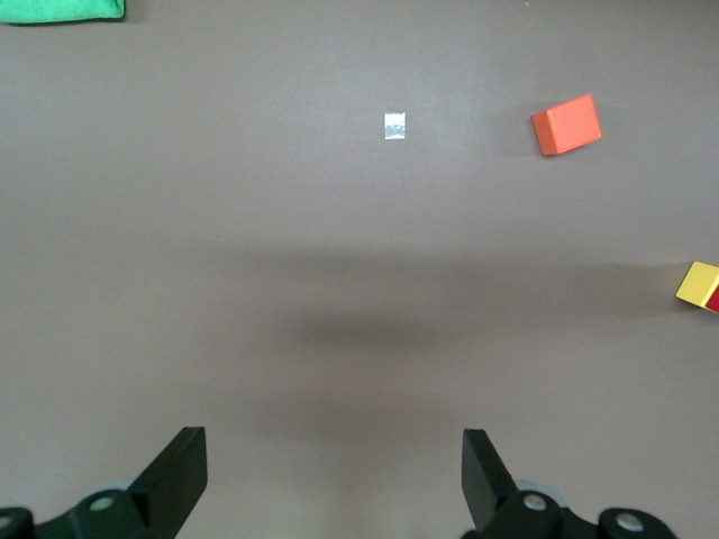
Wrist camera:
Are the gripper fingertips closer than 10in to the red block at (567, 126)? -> no
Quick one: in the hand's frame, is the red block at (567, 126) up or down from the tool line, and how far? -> 7.7in up
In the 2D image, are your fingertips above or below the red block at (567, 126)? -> below
